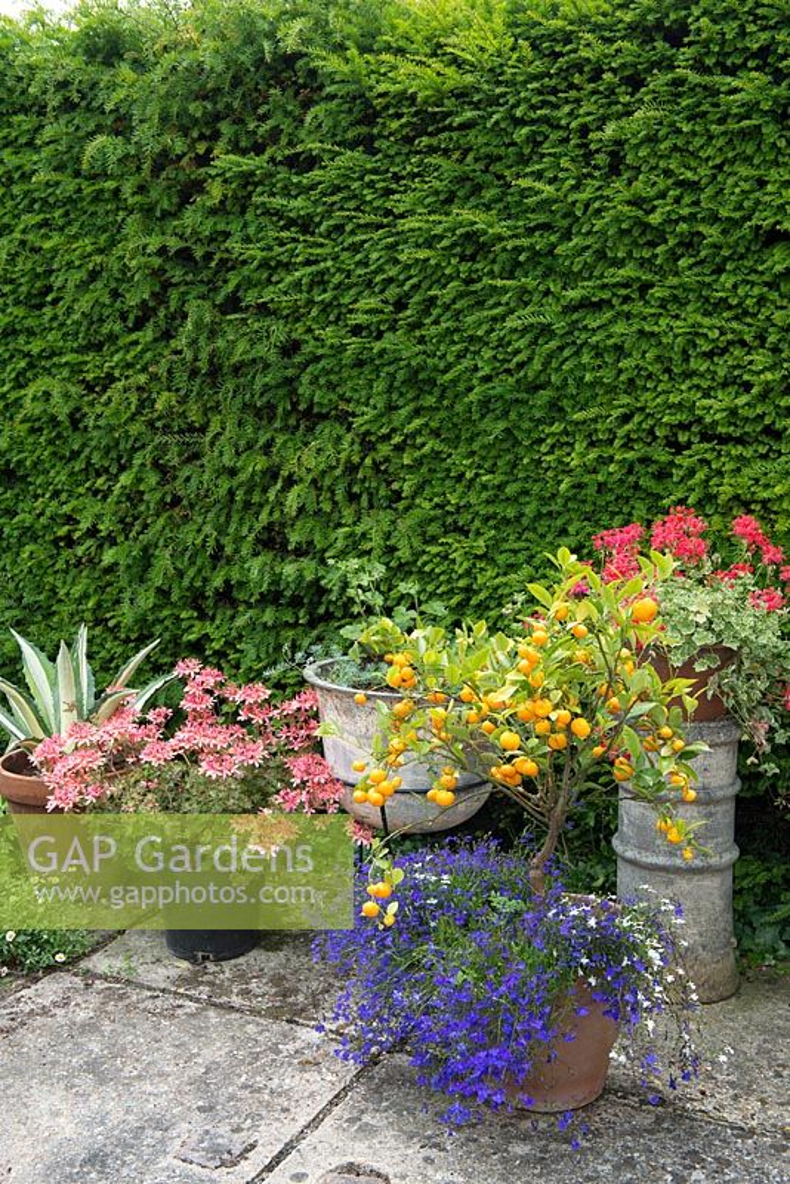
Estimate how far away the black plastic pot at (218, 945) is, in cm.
375.6
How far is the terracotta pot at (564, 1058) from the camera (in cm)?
276.8
